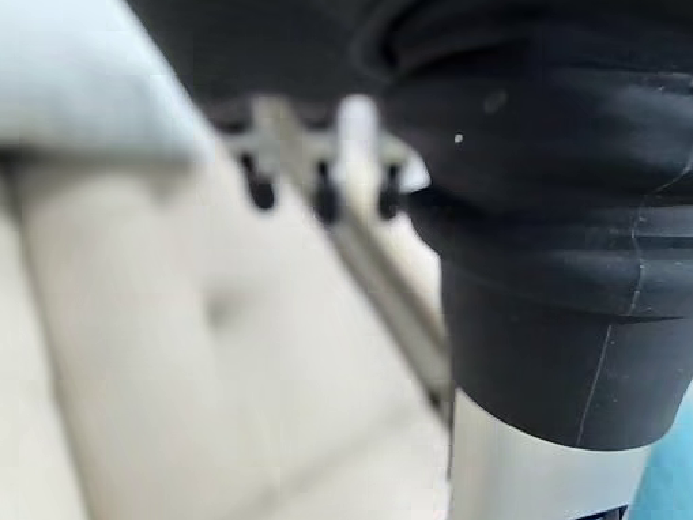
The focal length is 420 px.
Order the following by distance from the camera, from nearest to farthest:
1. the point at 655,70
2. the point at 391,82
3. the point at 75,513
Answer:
the point at 655,70 → the point at 391,82 → the point at 75,513

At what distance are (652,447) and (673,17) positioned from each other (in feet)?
0.258

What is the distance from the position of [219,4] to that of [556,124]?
0.223ft

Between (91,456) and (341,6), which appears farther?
(91,456)

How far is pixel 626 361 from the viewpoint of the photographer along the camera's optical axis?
7.3 cm

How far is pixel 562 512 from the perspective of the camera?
3.33 inches

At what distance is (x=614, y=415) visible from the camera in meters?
0.077

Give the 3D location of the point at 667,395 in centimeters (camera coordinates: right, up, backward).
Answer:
(6.1, -2.6, -7.6)

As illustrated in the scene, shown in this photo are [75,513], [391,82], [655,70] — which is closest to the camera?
[655,70]

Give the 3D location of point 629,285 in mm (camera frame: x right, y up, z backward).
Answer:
(45, -4, -64)

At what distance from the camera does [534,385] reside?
0.079 meters

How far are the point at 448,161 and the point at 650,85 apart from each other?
3.1 centimetres

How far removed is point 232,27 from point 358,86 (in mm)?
28

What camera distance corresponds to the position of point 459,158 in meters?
0.074

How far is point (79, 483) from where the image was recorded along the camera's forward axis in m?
0.443

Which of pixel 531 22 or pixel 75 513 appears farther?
pixel 75 513

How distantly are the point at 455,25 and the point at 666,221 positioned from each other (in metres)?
0.046

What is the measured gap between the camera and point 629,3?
0.055 m

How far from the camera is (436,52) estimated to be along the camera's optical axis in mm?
73

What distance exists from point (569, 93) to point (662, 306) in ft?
0.122

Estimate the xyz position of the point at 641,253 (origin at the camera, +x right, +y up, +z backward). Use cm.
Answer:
(4.8, 0.1, -6.6)

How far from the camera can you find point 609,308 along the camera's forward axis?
6.7 cm

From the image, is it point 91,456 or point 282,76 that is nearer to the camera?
point 282,76
